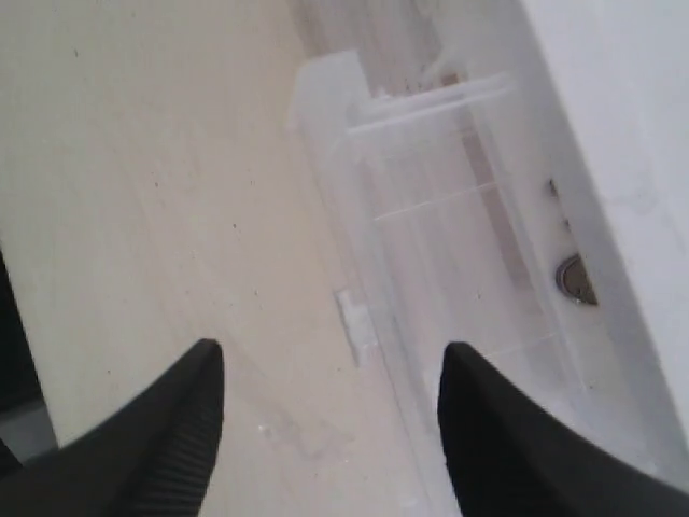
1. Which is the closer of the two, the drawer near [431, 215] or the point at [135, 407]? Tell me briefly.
The point at [135, 407], it seems.
